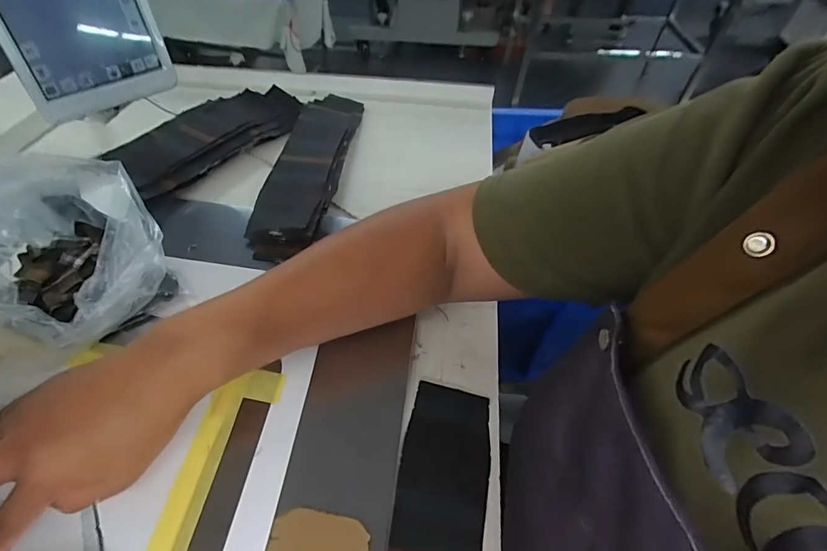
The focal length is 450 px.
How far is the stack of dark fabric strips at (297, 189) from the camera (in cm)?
53.9
